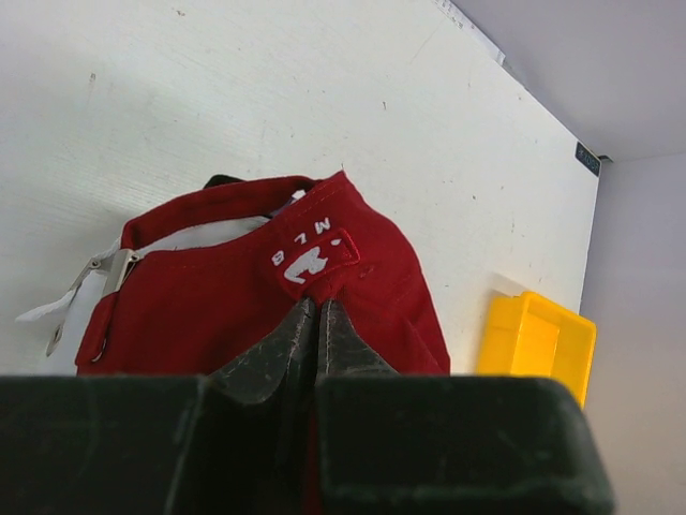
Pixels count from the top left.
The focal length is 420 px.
Estimate the distance that separates the spot at pixel (492, 137) and the spot at pixel (71, 216). Answer in inches. A rough figure will do.
~23 inches

Which has more distance from the camera: the spot at pixel (45, 54) or the spot at pixel (426, 168)?
the spot at pixel (426, 168)

What is the depth value of the spot at pixel (517, 315) (inches)? A rough figure will do.
~24 inches

